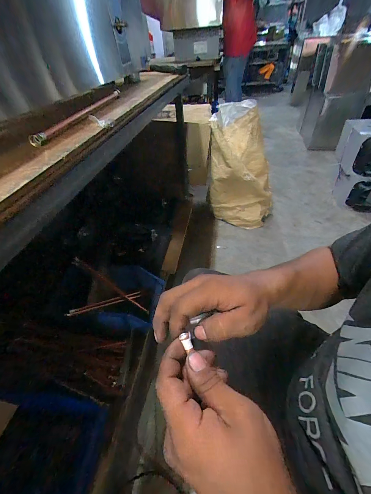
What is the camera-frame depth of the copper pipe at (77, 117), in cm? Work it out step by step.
Edge pixels: (30, 144), (120, 95)
True size across the view ≈ 17.7 cm
Apparent size = √((120 - 30)² + (144 - 95)²) = 102 px
Focal length ≈ 210 px
Distance = focal length × true size / apparent size = 210 × 17.7 / 102 = 36.4 cm
